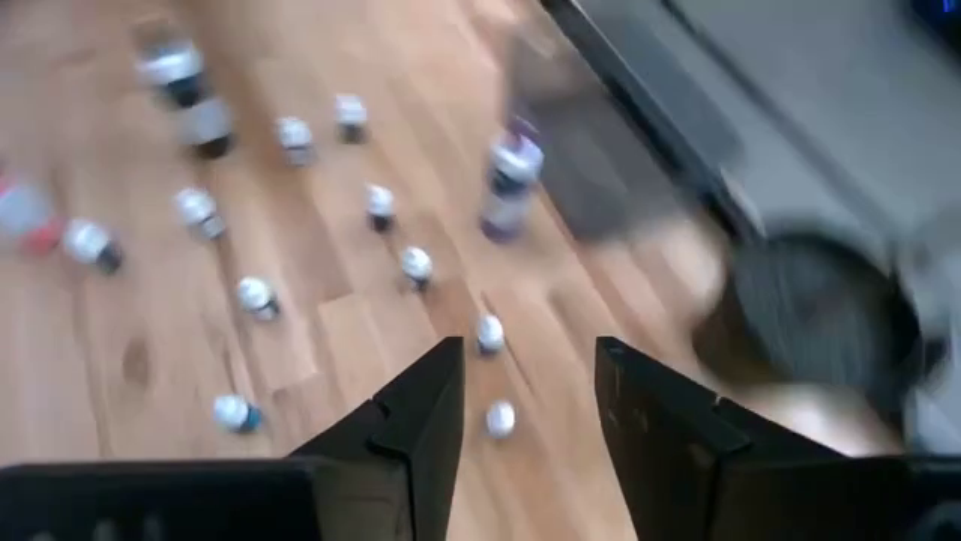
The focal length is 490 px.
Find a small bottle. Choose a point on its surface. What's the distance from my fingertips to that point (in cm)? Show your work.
Where the fingertips would meet: pixel (535, 356), depth: about 10.9 cm
Small bottle: pixel (92, 247), depth: about 33.4 cm
Ahead = object depth - fingertip depth = 33.4 - 10.9 = 22.5 cm
Right of the fingertips: about -28.6 cm
Down from the fingertips: about -3.7 cm
Total distance = sqrt(ahead^2 + right^2 + down^2) = sqrt(22.5^2 + (-28.6)^2 + (-3.7)^2) = 36.6 cm
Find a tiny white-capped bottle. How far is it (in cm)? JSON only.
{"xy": [256, 293], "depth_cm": 32.4}
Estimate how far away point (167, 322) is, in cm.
34.5
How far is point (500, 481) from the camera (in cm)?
31.5
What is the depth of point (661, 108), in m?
0.49
